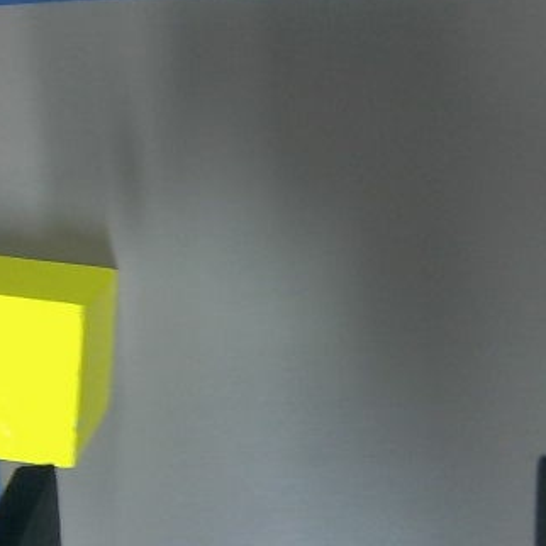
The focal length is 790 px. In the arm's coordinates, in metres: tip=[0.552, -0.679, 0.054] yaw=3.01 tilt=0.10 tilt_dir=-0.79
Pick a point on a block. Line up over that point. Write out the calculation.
Block: pixel (14, 329)
Where the gripper would land: (294, 377)
Offset right in the image ~ -0.079 m
Offset up in the image ~ 0.018 m
Image right, in the arm's axes = (cos(yaw), sin(yaw)) = (cos(3.01), sin(3.01)) = (-0.991, 0.131)
Image up, in the arm's axes = (-sin(yaw), cos(yaw)) = (-0.131, -0.991)
Move = offset right * image right + offset up * image up = -0.079 * (-0.991, 0.131) + 0.018 * (-0.131, -0.991) = (0.076, -0.028) m
Goal = tip + move = (0.552, -0.679) + (0.076, -0.028) = (0.628, -0.707) m
Length of the move = sqrt(0.076**2 + (-0.028)**2) = 0.081 m
Already lined up (within 0.02 m)? 0.081 >= 0.02, so no
